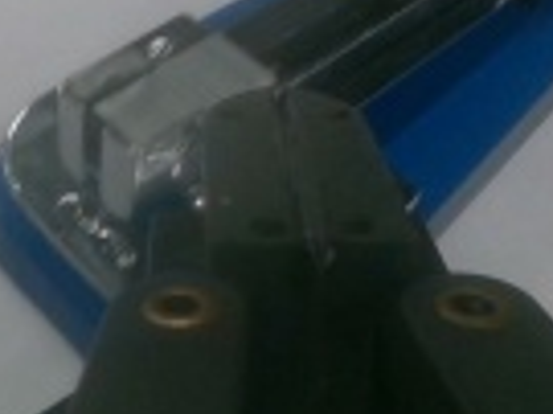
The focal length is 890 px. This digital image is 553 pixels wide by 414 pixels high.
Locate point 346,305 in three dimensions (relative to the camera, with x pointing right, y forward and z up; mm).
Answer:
(6, 78, -8)

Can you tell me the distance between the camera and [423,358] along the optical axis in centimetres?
6.9

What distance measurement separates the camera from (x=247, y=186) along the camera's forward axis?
0.273ft

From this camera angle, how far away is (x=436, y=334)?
0.07 metres

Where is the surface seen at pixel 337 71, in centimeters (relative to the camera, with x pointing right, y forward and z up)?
(0.8, 12.4, 1.9)

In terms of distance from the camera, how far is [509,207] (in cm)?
16.1

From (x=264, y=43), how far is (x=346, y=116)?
0.03 m

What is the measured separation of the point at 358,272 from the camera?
0.255 feet

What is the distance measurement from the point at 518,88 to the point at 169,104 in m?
0.09

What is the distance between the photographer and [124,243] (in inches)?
4.72

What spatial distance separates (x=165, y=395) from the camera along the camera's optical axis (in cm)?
6.2

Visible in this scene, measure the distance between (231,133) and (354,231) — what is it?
0.02 m

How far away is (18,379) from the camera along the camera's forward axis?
128 mm

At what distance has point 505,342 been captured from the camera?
0.07 metres

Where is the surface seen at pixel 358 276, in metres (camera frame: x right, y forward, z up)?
(0.007, 0.078, -0.006)
